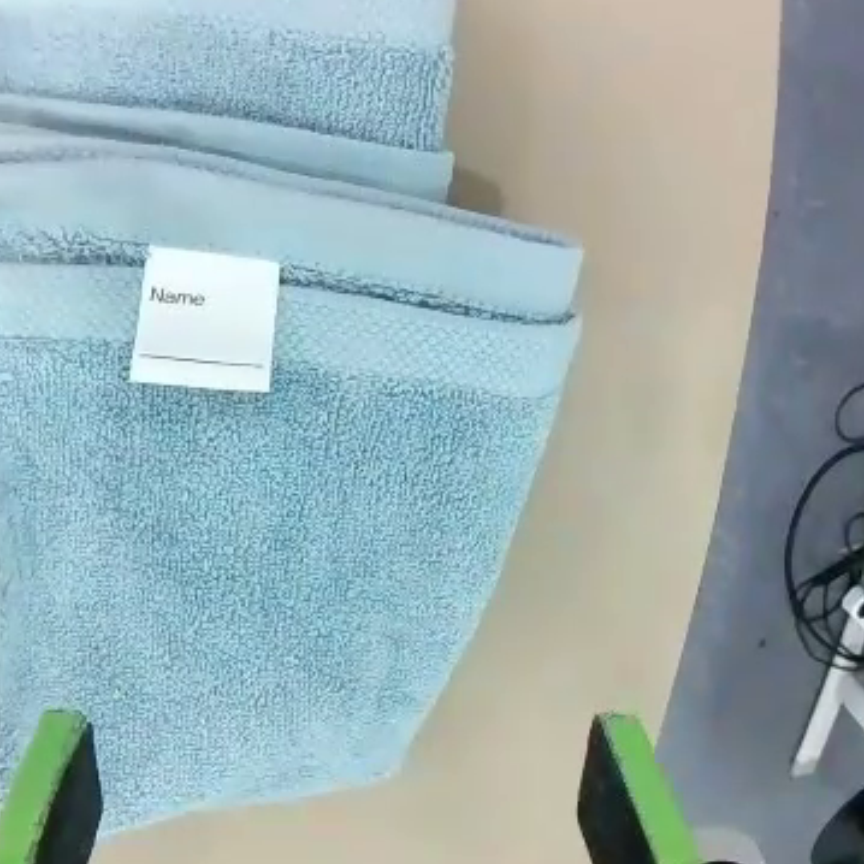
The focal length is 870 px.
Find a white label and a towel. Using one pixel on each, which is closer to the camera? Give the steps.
White label: at (210, 304), depth ≈ 20.0 cm
Towel: at (237, 576), depth ≈ 22.9 cm
Depths: 20.0 < 22.9
Closer: white label
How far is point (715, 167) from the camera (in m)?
0.23
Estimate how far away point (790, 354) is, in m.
1.24
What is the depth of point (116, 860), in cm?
31.7
